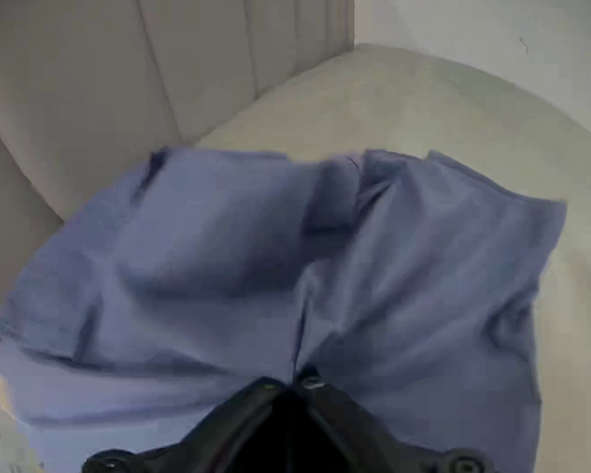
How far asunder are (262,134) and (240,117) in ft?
0.237

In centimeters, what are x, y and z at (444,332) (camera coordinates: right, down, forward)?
(10.4, 6.4, 14.9)

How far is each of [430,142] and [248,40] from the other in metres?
0.274

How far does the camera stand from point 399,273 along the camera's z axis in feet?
0.516

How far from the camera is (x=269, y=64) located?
0.350m

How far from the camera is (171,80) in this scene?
213 mm

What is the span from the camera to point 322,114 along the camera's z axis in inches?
11.83

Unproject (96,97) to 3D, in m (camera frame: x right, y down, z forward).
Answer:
(-0.161, -0.121, 0.147)

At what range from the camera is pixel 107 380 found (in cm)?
11.7

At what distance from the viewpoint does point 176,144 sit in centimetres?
25.5

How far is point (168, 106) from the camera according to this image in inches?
8.81

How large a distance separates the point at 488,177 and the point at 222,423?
29.0 cm

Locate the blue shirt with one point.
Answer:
(274, 271)

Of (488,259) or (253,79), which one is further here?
(253,79)

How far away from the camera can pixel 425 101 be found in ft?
1.109

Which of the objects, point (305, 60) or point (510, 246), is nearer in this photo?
point (510, 246)

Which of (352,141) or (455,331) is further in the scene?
(352,141)

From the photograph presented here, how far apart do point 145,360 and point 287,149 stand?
0.222 metres
